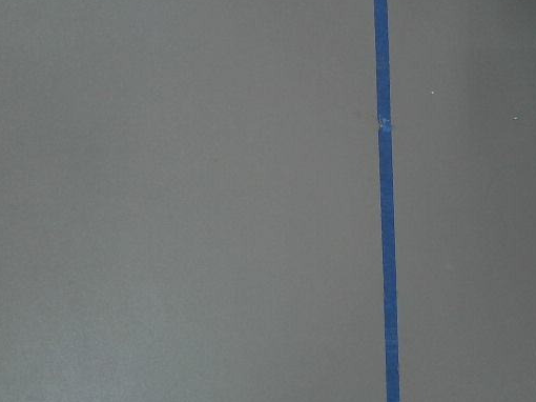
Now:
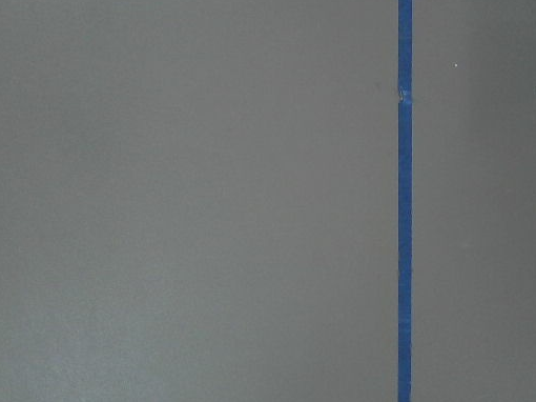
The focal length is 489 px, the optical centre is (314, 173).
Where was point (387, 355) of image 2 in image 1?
[375, 376]
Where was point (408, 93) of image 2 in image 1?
[387, 120]
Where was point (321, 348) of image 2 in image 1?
[310, 371]
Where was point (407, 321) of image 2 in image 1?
[394, 342]
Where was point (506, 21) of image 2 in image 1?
[479, 49]
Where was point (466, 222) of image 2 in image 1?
[447, 244]
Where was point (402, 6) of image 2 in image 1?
[378, 38]
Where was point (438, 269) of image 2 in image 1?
[423, 291]
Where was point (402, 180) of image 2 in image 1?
[384, 204]
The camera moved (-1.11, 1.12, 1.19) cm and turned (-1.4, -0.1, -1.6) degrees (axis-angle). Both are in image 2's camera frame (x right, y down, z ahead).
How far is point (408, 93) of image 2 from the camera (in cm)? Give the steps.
In image 1: (387, 120)
Lens distortion: small
With the camera's turn undone = (387, 120) rotated by (1.4, 0.1, 1.6) degrees = (390, 110)
Parallax in x = 390 - 408 = -18 px
Pixels from centre = 390 - 314 = 76 px
Depth = (focal length * move right - pixels from centre * move ahead) / parallax = (489 * (-1.11) - 76 * 1.19) / (-18) = (-542.79 - 90.44) / (-18) = -633.23 / (-18) = 35.2 cm
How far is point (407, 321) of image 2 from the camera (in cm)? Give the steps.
In image 1: (394, 342)
Lens distortion: small
With the camera's turn undone = (394, 342) rotated by (1.4, 0.1, 1.6) degrees = (390, 331)
Parallax in x = 390 - 407 = -17 px
Pixels from centre = 390 - 314 = 76 px
Depth = (focal length * move right - pixels from centre * move ahead) / parallax = (489 * (-1.11) - 76 * 1.19) / (-17) = (-542.79 - 90.44) / (-17) = -633.23 / (-17) = 37.2 cm
